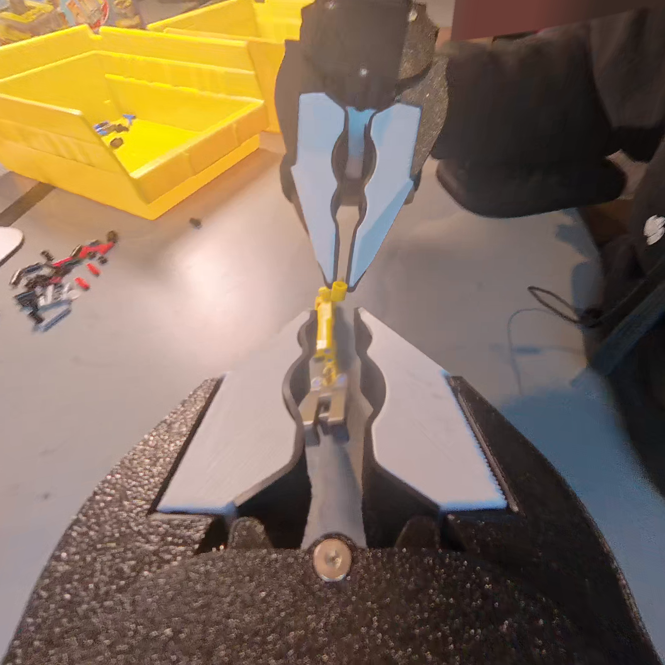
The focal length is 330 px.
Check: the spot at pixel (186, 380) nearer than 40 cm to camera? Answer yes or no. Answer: Yes
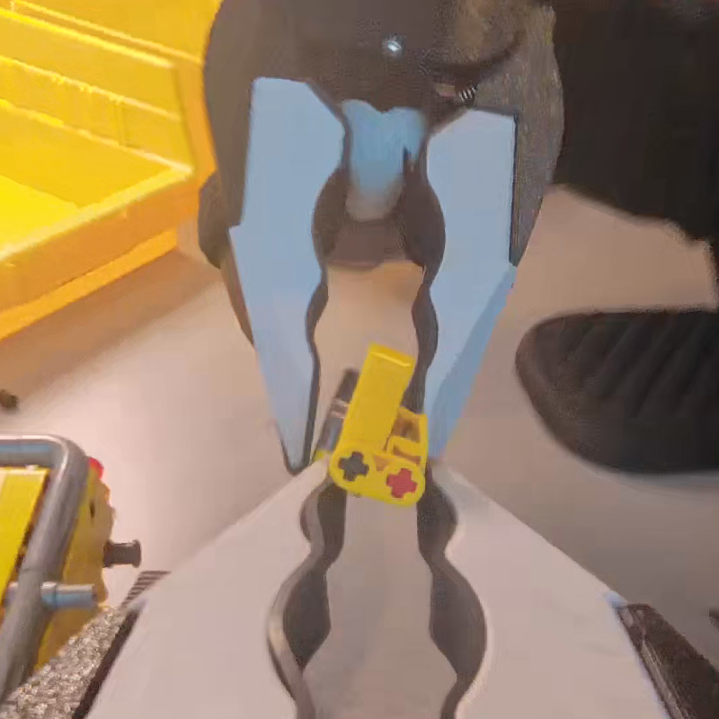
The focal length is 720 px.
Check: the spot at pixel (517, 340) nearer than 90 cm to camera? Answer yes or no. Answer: Yes
